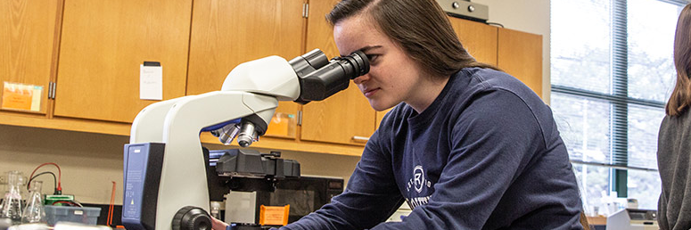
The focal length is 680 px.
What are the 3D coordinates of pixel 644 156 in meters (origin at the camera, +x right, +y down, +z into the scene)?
(2.26, 0.31, 5.09)

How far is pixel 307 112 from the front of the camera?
3349mm

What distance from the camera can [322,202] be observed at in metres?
3.33

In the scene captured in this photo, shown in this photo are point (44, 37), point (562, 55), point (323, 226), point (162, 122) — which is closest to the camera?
point (162, 122)

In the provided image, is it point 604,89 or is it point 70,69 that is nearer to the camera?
point 70,69

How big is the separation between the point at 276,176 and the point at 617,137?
445cm

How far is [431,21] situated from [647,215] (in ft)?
10.9

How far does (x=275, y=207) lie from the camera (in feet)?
10.5

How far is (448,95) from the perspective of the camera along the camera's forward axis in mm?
1192

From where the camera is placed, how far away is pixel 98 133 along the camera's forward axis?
319 centimetres

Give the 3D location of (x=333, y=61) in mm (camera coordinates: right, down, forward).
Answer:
(-19, -86, 1101)

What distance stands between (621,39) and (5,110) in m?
4.17

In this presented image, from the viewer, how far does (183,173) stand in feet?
3.13

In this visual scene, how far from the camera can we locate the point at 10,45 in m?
2.78

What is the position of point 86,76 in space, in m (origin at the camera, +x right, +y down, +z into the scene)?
(-1.08, -0.16, 2.89)

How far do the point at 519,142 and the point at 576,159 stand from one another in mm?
3914

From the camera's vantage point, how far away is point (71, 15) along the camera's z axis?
2875mm

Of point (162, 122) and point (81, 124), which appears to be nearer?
point (162, 122)

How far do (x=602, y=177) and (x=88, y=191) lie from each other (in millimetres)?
3447

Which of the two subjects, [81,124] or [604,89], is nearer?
[81,124]

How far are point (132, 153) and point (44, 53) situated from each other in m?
2.11

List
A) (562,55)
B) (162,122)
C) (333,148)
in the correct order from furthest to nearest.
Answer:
(562,55) → (333,148) → (162,122)

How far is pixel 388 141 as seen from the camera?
1.38 metres
